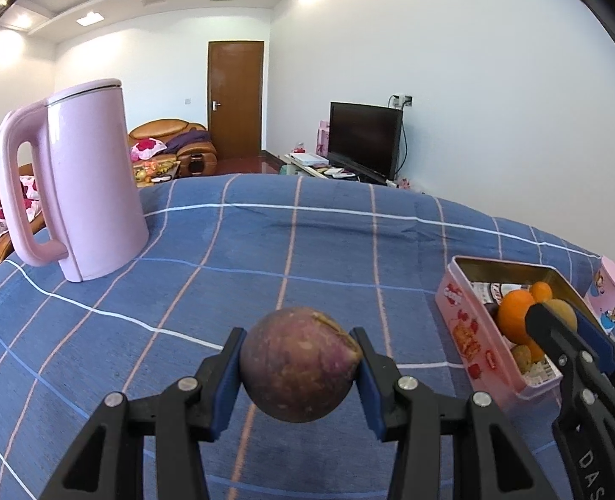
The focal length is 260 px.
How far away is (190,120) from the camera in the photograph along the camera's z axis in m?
3.376

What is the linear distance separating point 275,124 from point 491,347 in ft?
12.954

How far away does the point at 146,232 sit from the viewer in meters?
0.294

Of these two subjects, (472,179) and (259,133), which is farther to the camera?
(259,133)

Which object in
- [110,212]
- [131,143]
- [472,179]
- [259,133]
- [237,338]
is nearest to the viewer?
[237,338]

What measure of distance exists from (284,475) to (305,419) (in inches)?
2.34

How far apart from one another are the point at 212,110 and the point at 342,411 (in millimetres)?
4320

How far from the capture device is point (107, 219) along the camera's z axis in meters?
0.219

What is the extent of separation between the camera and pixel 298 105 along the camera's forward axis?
8.954 feet

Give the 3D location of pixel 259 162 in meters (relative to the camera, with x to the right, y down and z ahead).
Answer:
(-0.728, -1.349, 3.799)

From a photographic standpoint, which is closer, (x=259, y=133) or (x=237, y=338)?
(x=237, y=338)

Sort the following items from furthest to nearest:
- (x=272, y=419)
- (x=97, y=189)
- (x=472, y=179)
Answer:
(x=472, y=179) → (x=97, y=189) → (x=272, y=419)

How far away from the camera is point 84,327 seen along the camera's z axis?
0.159m

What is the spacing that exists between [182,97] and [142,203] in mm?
3969

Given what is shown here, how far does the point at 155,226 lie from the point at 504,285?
45.9 centimetres

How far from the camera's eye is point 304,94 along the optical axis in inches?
100.81

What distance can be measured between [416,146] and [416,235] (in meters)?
1.376

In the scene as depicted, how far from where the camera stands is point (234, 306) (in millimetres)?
210

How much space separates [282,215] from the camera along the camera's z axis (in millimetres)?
293

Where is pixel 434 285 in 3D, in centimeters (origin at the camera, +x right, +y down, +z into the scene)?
(13.7, 3.6, 25.5)

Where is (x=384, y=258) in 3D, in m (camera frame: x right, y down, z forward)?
(0.084, 0.008, 0.274)

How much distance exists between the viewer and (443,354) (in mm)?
178

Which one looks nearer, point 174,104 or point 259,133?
point 174,104
